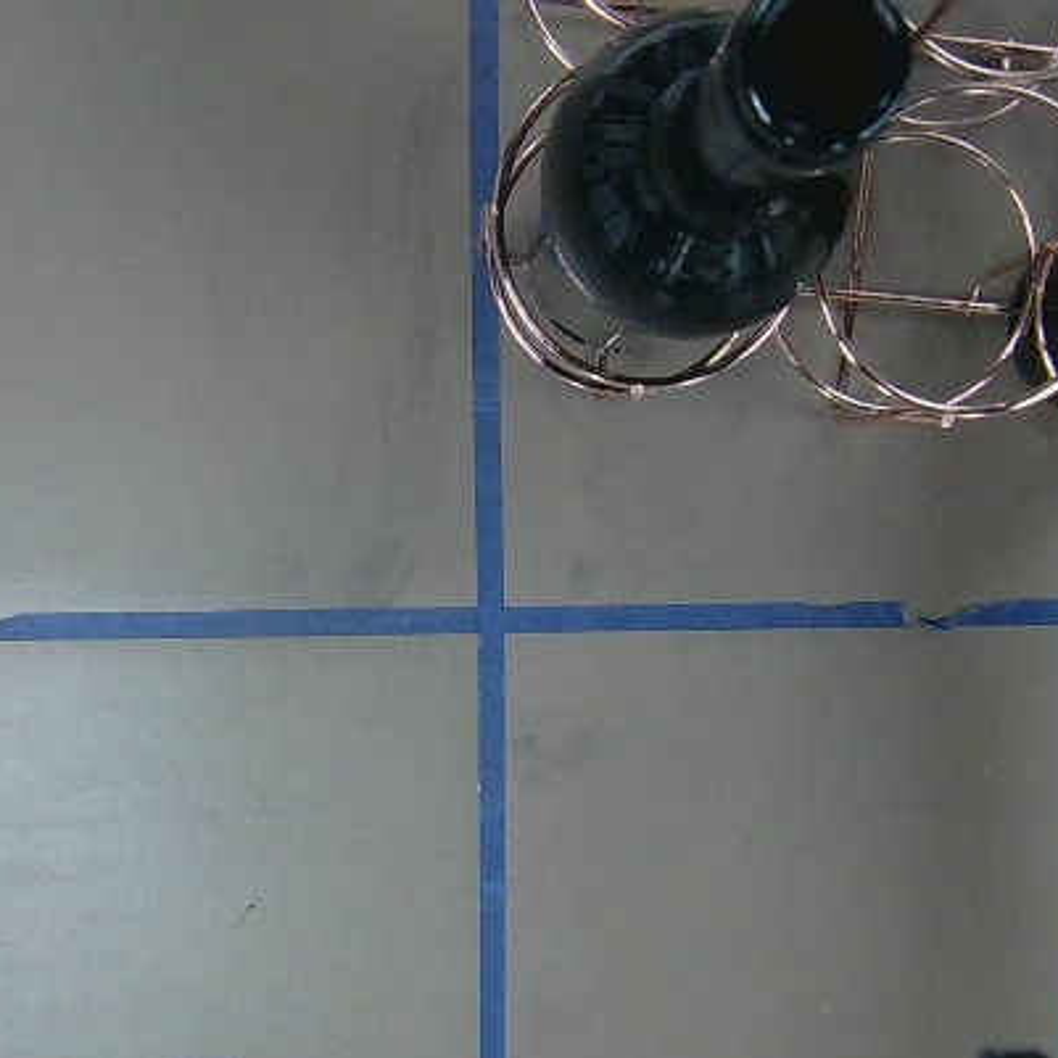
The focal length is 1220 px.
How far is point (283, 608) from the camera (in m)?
0.45
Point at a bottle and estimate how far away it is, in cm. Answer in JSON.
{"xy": [695, 204], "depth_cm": 24.9}
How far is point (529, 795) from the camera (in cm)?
46.0
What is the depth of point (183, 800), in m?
0.46
